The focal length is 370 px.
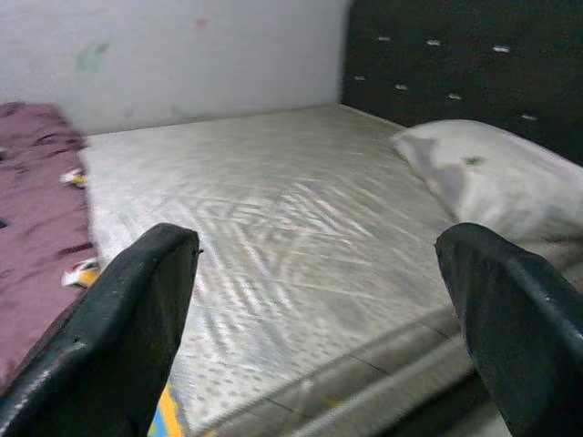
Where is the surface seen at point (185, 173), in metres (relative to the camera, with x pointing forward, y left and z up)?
(1.093, 0.313, 0.121)

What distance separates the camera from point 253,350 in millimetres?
541

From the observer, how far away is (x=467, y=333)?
9.1 cm

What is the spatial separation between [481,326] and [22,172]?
1.196m

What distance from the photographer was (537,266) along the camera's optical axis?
7.3 centimetres

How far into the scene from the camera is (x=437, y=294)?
660mm

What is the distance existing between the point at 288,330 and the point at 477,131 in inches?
29.85

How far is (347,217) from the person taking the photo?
2.903 ft

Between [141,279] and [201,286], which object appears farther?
[201,286]

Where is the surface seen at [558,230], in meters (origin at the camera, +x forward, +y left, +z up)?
(0.790, -0.564, -0.034)

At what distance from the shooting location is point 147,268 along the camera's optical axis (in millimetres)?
73

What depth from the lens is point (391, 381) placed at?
1.838 feet

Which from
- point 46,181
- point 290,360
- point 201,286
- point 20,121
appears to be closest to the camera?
point 290,360

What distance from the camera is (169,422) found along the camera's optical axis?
1.428 feet

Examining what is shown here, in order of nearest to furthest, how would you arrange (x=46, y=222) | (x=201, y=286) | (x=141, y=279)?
(x=141, y=279)
(x=201, y=286)
(x=46, y=222)

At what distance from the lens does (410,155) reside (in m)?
1.139

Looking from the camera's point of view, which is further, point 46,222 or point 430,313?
point 46,222

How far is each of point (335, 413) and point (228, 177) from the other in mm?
717

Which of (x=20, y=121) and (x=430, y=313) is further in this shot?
(x=20, y=121)

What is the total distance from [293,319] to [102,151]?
3.202 ft

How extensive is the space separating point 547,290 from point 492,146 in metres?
0.963

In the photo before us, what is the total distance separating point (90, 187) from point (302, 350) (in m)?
0.765

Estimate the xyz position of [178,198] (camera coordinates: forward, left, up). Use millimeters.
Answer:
(947, 290, 42)
